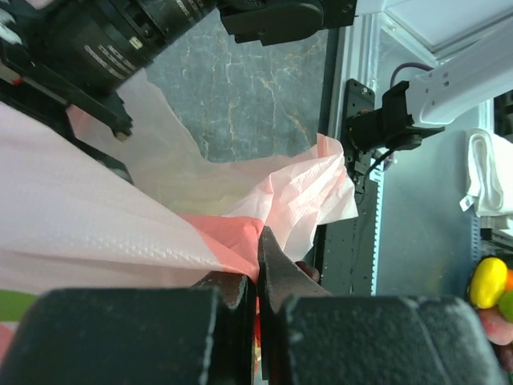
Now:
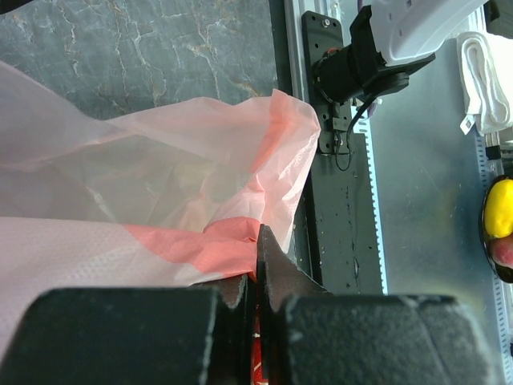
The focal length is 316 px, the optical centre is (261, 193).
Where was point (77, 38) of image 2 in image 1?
[190, 53]
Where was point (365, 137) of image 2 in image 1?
[378, 186]
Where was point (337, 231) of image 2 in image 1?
[340, 254]
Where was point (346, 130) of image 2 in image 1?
[364, 174]
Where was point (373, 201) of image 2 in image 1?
[375, 240]
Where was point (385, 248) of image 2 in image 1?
[378, 283]
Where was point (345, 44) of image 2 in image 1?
[375, 108]
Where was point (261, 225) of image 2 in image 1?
moved
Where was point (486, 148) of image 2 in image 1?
[481, 229]
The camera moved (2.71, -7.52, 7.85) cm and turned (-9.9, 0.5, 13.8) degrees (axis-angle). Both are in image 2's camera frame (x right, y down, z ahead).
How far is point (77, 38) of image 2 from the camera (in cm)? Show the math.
Match in image 1: (190, 53)
Lens distortion: small
Corrected for the turn = (190, 53) rotated by (9.9, -0.5, -13.8) degrees = (139, 6)
Shift in x = 139 - 77 = 62 px
Pixels from centre = 139 - 261 = -122 px
Depth = (focal length * move right - pixels from centre * move ahead) / shift = (316 * 2.71 - (-122) * 7.85) / 62 = (856.36 - (-957.7)) / 62 = 1814.06 / 62 = 29.3 cm
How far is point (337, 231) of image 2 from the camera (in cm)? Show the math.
Match in image 1: (340, 254)
Lens distortion: small
Corrected for the turn = (340, 254) rotated by (9.9, -0.5, -13.8) degrees = (342, 179)
Shift in y = 179 - 231 = -52 px
Pixels from centre = 179 - 193 = -14 px
Depth = (focal length * move down - pixels from centre * move ahead) / shift = (316 * (-7.52) - (-14) * 7.85) / (-52) = (-2376.32 - (-109.9)) / (-52) = -2266.42 / (-52) = 43.6 cm
